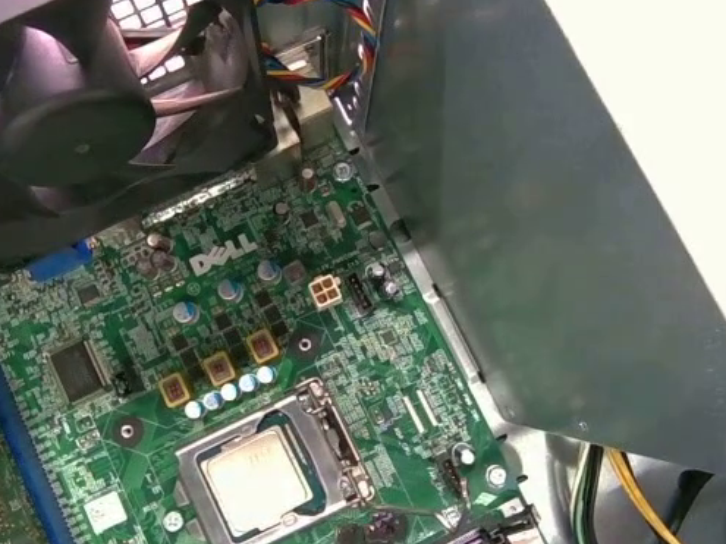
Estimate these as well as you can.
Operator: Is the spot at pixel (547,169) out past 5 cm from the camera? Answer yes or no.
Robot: yes
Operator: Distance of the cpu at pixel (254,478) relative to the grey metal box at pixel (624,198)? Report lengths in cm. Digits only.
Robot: 16.2
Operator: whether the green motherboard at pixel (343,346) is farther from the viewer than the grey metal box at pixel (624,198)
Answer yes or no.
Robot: yes
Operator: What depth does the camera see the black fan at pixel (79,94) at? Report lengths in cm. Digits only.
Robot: 11.8
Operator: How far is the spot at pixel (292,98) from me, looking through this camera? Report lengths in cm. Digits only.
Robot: 20.8
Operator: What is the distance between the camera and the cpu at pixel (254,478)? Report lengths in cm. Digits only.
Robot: 20.7
